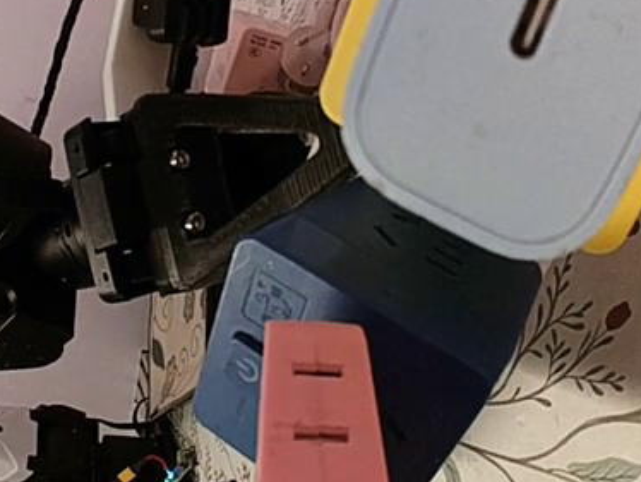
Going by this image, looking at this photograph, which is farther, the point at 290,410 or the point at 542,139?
the point at 290,410

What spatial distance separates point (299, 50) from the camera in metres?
0.317

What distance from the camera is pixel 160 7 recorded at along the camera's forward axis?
0.200 m

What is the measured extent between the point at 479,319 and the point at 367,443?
5.5 cm

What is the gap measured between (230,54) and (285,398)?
0.297 m

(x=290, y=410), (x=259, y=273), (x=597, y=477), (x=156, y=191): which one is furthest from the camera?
(x=156, y=191)

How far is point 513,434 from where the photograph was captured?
0.183 metres

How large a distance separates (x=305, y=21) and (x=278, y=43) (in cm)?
8.2

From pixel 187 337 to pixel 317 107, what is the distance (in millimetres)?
394

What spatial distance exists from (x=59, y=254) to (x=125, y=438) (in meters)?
0.342

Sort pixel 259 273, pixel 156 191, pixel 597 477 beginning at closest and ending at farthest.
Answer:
1. pixel 259 273
2. pixel 597 477
3. pixel 156 191

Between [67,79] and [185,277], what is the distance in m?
0.560

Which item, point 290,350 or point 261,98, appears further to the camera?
point 261,98

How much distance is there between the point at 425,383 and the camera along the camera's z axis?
11.1 cm

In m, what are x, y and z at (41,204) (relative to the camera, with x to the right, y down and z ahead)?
(-0.122, -0.015, 0.237)

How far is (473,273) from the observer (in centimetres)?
13.2

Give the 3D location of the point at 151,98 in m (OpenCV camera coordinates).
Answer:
(-0.055, -0.046, 0.181)

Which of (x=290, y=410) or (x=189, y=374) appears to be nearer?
(x=290, y=410)

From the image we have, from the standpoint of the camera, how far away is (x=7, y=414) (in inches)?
17.82

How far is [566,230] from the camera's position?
56mm

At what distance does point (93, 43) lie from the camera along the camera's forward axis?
64.2cm

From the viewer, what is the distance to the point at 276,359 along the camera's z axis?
0.290ft

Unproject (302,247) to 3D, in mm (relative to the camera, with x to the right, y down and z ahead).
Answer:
(-4, 1, 119)
